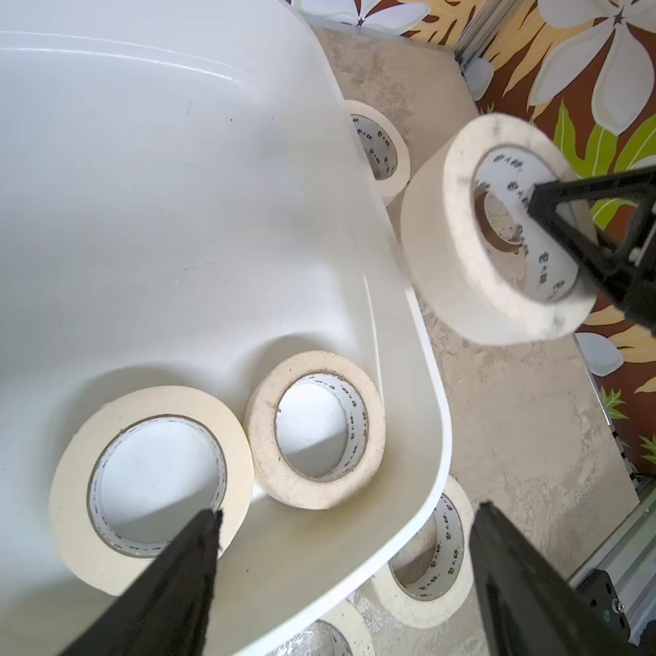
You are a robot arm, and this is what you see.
Operator: If the camera were level and pointing due south, would the smooth white plastic tub located at column 111, row 217 be toward the east or west?
Robot: east
Operator: Would at least one of these be false in the camera view: 'the cream art tape roll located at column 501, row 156 is right of the gripper', 'the gripper is left of the cream art tape roll'?
Robot: no
Operator: Would packing the cream art tape roll away shrink the tally of items left of the gripper in the camera's view?
Robot: no
Operator: To move the smooth white plastic tub located at column 111, row 217 closer to the middle of the picture, which way would it have to go, right or left?
Robot: right
